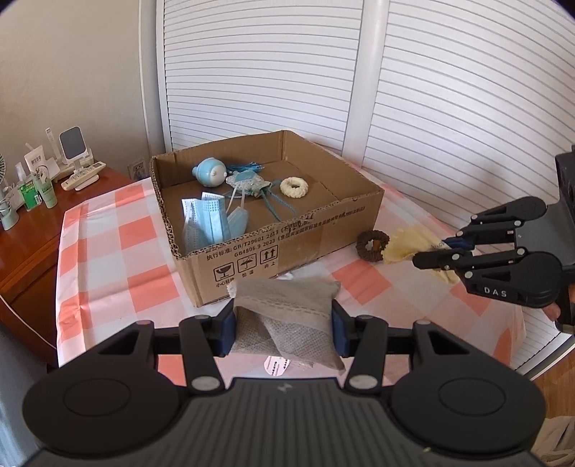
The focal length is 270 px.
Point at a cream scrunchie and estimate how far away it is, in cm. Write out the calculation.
Position in the image: (295, 187)
Endpoints: (279, 187), (308, 187)
Apparent size = 308 - 279 = 29 px
Physical size ≈ 4.4 cm
Depth = focal length · physical size / apparent size = 270 · 4.4 / 29 = 41.0 cm
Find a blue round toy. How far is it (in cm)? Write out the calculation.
Position in the image: (210, 172)
Endpoints: (198, 182), (223, 163)
Apparent size = √((223 - 198)² + (182 - 163)²) = 31 px
Physical size ≈ 4.8 cm
Depth = focal length · physical size / apparent size = 270 · 4.8 / 31 = 41.8 cm
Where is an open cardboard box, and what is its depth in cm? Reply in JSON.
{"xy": [295, 244], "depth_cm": 28.4}
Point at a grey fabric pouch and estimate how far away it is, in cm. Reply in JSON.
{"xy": [287, 316], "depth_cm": 12.6}
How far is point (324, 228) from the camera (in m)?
0.295
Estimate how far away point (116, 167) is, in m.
0.855
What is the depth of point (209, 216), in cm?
25.2
